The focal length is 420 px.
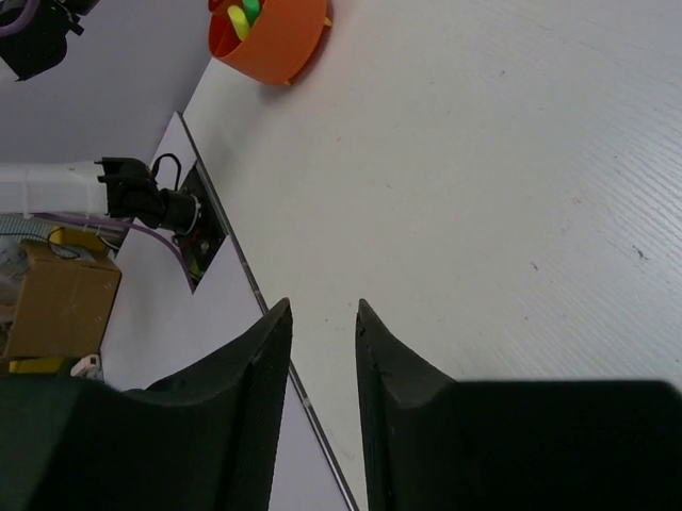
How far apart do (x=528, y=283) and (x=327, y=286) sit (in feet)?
0.676

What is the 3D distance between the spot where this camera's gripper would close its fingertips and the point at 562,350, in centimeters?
19.7

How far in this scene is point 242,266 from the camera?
560 millimetres

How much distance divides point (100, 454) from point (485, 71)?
15.29 inches

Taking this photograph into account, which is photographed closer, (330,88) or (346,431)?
(346,431)

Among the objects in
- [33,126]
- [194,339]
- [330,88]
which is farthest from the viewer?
[33,126]

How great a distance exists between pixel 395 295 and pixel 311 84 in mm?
309

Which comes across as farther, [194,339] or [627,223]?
[194,339]

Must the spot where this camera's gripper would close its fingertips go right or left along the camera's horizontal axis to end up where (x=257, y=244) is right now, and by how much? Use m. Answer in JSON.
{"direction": "left", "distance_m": 0.104}

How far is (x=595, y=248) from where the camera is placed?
267 millimetres

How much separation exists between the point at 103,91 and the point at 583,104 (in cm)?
80.0

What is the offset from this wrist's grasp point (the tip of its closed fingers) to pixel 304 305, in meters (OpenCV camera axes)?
(-0.034, 0.031, 0.309)

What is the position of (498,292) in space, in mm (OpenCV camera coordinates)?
(116, 22, 307)

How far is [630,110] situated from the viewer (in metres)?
0.266

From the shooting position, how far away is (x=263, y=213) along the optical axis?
0.549 metres

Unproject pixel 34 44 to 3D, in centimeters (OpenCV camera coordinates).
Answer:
(-31.3, -22.2, 42.1)

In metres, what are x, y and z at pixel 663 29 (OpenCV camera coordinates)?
(0.204, -0.147, 0.262)

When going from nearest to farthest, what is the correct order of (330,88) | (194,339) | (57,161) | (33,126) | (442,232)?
(442,232) → (330,88) → (194,339) → (33,126) → (57,161)

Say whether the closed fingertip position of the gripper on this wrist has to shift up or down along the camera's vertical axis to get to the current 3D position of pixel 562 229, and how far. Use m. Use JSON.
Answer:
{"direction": "up", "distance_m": 0.039}

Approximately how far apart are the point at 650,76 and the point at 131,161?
1.935ft

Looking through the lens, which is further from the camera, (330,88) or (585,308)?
(330,88)

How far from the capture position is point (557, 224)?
11.25 inches

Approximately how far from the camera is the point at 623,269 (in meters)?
0.253

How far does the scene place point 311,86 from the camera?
0.525 metres

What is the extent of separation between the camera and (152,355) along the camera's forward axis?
0.713m

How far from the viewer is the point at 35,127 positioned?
755 millimetres

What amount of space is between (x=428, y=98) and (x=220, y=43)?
0.314m
